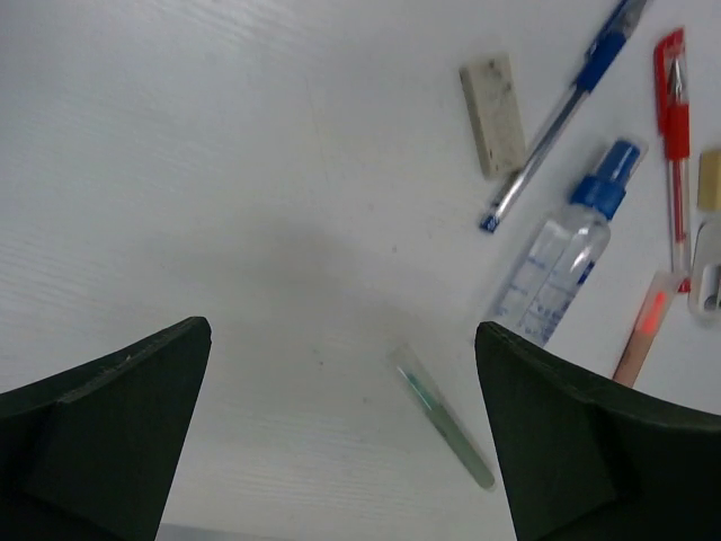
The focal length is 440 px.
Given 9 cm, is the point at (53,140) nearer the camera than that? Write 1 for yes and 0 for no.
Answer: 0
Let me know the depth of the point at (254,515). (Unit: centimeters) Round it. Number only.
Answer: 26
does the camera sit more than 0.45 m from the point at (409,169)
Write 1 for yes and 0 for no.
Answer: 0
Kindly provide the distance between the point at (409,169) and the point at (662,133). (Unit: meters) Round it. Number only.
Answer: 0.15
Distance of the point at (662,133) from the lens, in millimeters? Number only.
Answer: 239
